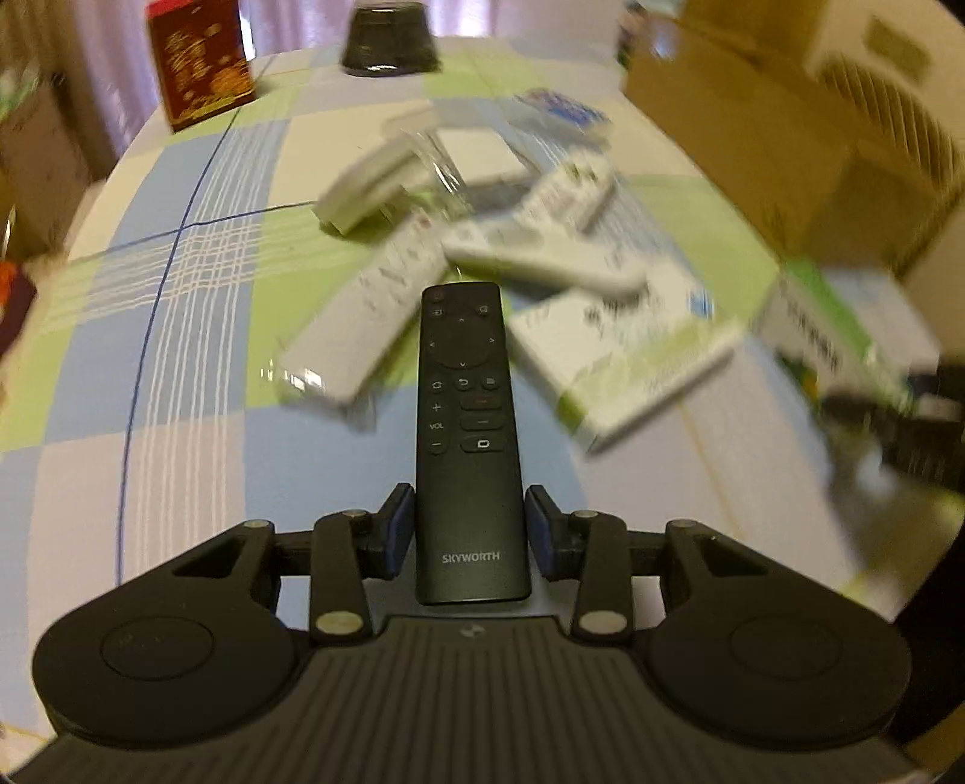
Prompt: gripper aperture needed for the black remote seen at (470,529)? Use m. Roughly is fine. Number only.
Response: 0.04

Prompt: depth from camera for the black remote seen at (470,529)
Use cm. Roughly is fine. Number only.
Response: 14

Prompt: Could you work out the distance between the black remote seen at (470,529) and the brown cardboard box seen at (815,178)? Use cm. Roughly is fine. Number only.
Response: 34

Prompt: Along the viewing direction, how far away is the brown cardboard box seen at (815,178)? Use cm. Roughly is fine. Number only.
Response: 24

